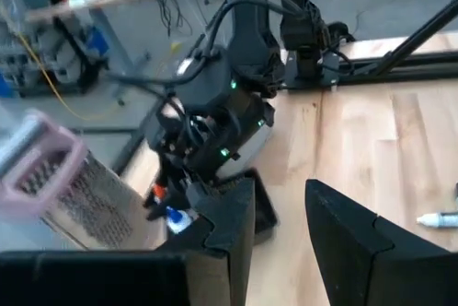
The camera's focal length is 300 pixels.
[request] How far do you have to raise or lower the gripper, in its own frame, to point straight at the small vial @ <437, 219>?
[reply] Down 0.172 m.
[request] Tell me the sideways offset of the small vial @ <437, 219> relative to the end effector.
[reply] Right 0.229 m.
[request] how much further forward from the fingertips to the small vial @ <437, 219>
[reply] About 0.235 m.
